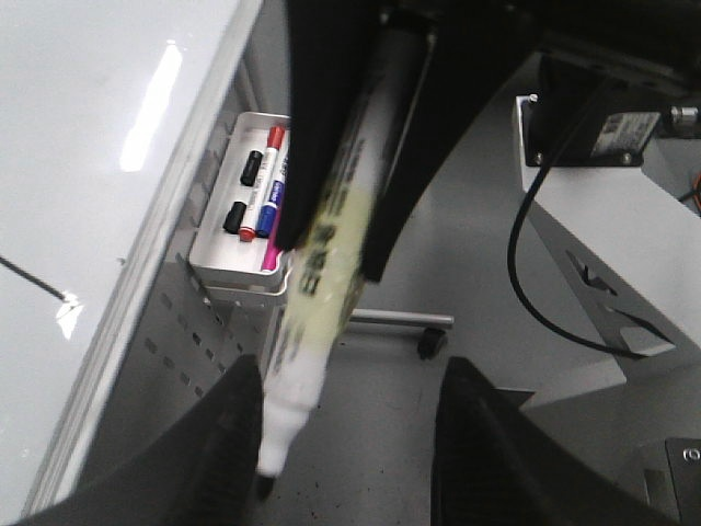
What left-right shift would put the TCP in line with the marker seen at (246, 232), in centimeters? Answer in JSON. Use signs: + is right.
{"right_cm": -9.5}
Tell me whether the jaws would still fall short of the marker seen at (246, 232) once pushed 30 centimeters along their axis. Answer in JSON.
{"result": true}
